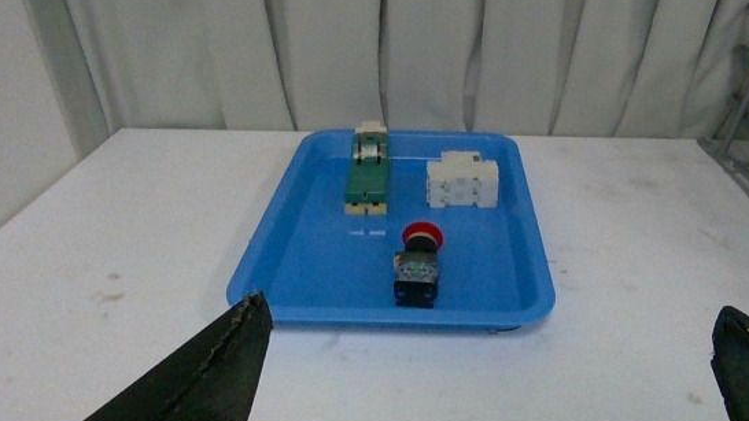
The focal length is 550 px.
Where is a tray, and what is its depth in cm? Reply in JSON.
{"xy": [325, 262], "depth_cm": 51.9}
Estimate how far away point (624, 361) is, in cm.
42.2
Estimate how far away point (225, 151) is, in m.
0.72
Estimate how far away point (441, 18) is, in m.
0.64
